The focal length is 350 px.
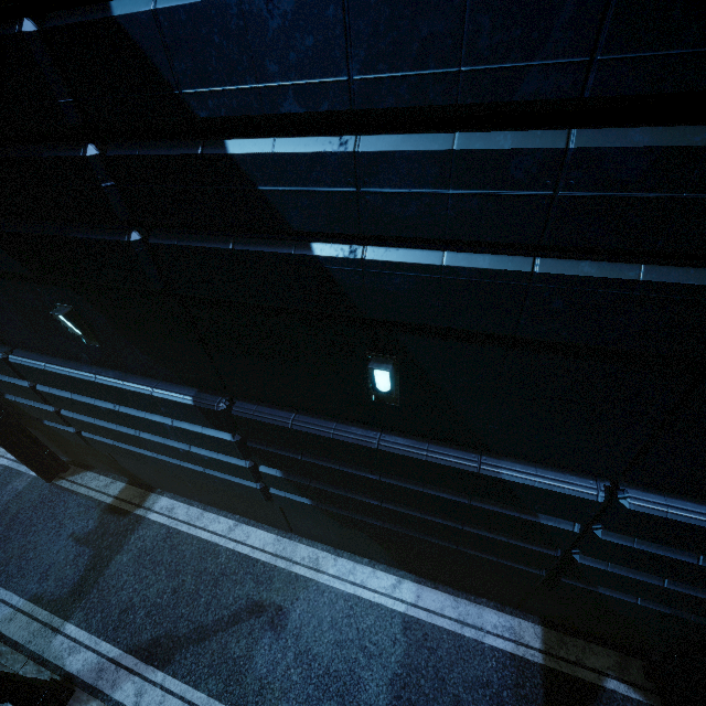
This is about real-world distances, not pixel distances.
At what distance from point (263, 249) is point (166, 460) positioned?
755 centimetres

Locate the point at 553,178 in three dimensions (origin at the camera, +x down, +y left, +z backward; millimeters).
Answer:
(-1234, -1414, -2492)

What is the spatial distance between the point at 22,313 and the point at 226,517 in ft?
24.6

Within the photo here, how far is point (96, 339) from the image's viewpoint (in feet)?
21.4

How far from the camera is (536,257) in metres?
2.96

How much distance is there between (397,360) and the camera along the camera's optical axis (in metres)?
4.40

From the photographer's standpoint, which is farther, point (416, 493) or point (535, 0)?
point (416, 493)

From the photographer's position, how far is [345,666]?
8016 mm

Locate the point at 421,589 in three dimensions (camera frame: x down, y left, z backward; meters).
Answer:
(6.04, -1.76, -9.01)

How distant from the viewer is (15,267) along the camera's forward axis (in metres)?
5.43

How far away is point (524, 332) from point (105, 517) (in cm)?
1341

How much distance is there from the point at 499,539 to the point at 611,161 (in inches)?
234

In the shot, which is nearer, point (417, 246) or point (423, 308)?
point (417, 246)

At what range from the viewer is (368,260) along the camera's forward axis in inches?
133

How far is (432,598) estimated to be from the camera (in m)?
8.85

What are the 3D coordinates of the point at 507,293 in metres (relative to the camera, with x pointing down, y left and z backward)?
(-0.53, -1.39, -3.16)

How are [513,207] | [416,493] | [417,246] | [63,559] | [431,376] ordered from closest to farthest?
[513,207], [417,246], [431,376], [416,493], [63,559]

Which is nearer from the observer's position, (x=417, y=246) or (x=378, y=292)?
(x=417, y=246)

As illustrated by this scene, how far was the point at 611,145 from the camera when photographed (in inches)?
89.9

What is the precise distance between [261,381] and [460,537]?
464 centimetres

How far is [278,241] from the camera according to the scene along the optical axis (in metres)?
3.67

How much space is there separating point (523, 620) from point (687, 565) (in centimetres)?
491

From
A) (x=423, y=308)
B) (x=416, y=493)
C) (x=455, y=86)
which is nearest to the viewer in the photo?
(x=455, y=86)
